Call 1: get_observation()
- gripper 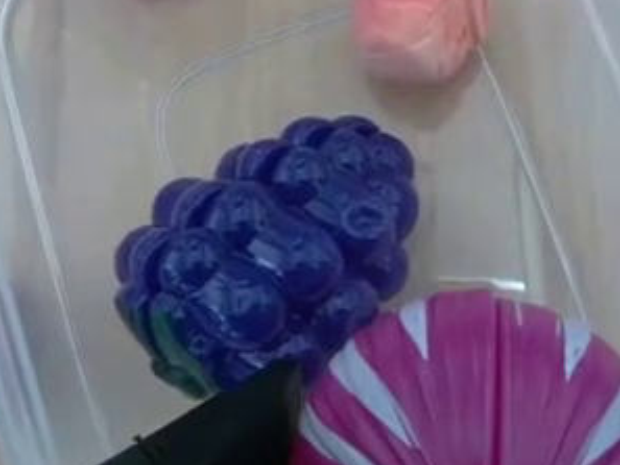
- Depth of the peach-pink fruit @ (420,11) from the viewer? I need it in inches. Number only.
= 5.2
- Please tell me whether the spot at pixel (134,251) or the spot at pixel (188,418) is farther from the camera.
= spot at pixel (134,251)
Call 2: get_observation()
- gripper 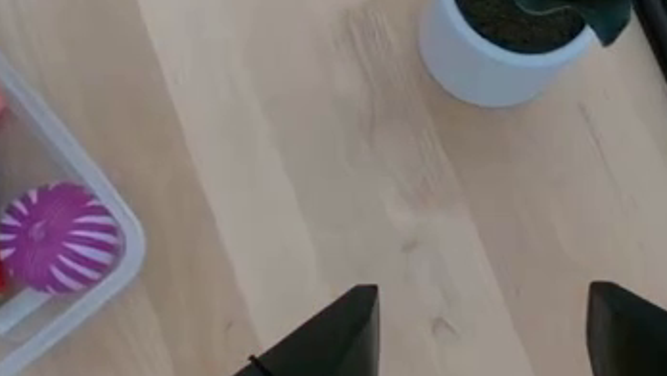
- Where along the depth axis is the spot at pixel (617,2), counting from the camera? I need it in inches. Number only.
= 8.1
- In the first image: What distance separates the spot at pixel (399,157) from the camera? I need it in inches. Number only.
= 5.4
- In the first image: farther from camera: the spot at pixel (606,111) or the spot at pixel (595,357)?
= spot at pixel (606,111)
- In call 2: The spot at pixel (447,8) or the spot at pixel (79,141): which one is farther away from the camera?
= spot at pixel (79,141)
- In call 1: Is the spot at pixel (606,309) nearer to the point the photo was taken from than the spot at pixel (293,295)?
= no
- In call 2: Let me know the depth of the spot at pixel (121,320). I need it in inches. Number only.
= 14.0
